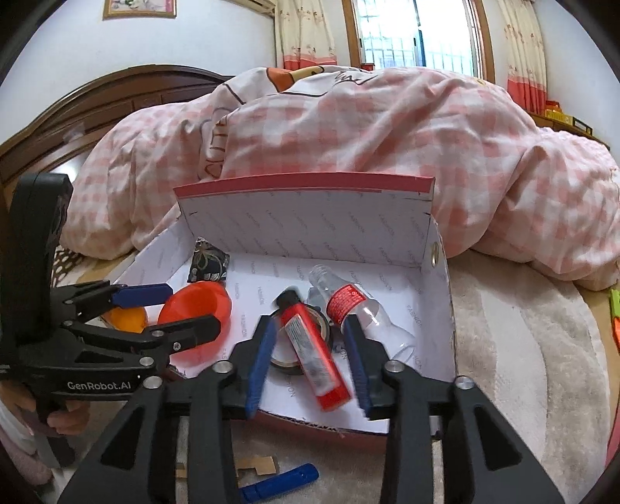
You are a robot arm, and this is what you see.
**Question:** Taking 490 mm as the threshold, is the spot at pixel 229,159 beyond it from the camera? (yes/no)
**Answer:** No

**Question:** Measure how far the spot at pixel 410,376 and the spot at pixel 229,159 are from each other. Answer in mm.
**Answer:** 263

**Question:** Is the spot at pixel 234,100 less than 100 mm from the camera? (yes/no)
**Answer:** No

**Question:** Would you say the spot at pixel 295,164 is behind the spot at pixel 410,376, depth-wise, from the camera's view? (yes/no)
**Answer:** Yes

